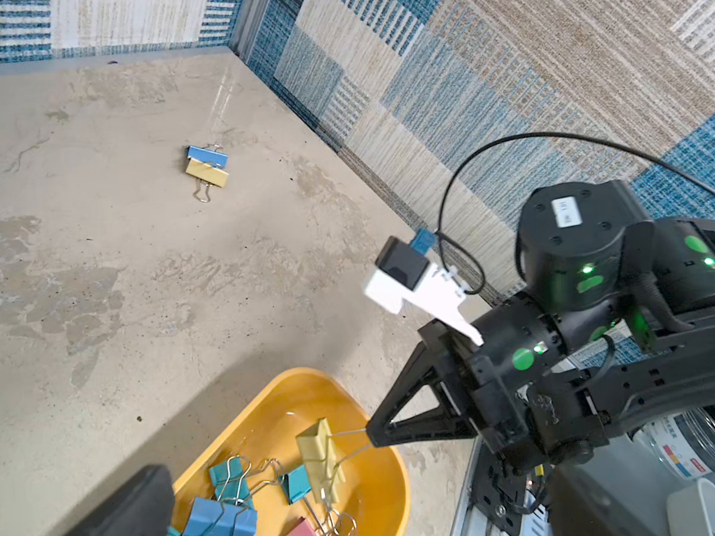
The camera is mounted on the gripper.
The spot at (463, 525) and the spot at (208, 187): which one is nearer to the camera?
=> the spot at (463, 525)
Depth to the spot at (649, 207), please.
=> 22.7 in
Find the distance between the spot at (57, 36) and the camera.
=> 20.2 in
